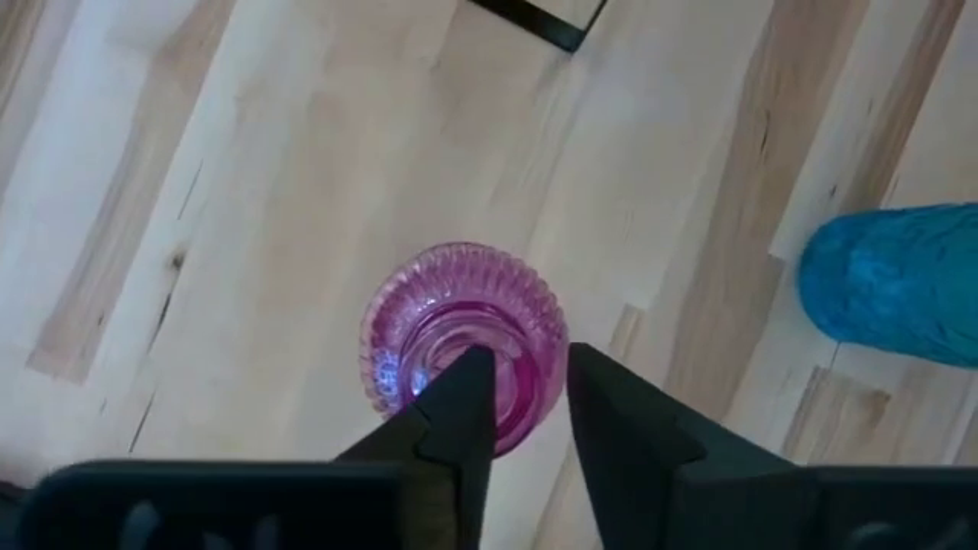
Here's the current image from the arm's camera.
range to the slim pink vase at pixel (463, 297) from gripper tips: 2 cm.
